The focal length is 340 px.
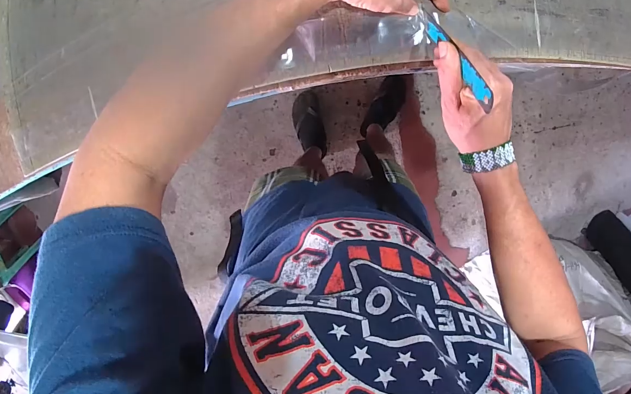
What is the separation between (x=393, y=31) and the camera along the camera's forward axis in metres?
0.344

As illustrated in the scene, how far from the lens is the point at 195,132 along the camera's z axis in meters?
0.225

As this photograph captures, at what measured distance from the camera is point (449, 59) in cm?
28.3

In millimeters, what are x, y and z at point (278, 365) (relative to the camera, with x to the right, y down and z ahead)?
(-24, 93, 171)

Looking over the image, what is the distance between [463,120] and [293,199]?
28.4 centimetres

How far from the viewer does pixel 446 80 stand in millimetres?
290

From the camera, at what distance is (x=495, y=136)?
28.3 cm

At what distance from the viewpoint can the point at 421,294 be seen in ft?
0.820

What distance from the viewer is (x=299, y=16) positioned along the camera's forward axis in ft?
0.795

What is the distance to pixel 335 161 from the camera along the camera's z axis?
126.6 centimetres

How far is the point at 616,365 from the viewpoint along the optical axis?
79.6 cm

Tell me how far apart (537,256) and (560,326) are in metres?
0.083

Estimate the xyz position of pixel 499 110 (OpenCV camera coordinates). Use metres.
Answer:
(0.168, -0.084, 0.270)

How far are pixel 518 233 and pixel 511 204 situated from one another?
0.031 metres

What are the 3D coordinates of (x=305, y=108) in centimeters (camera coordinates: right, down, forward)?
(-4.4, -31.9, 118.4)
